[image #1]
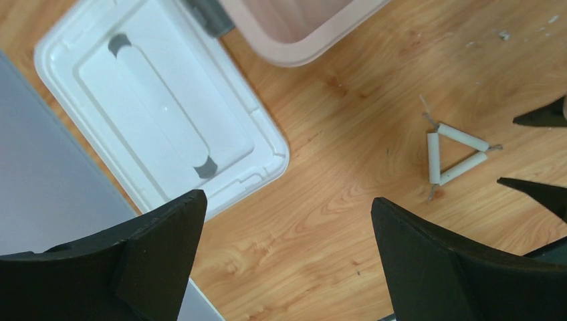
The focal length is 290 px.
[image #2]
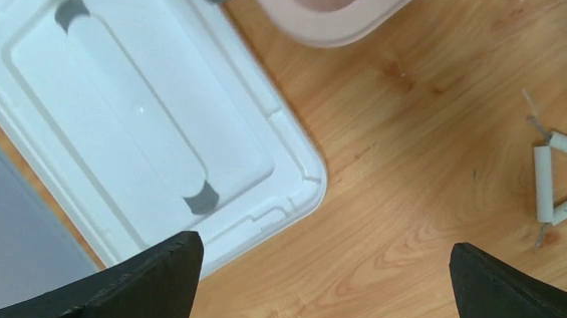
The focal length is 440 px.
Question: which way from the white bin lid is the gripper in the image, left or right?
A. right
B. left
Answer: A

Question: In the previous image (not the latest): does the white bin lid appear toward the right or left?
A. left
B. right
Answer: A

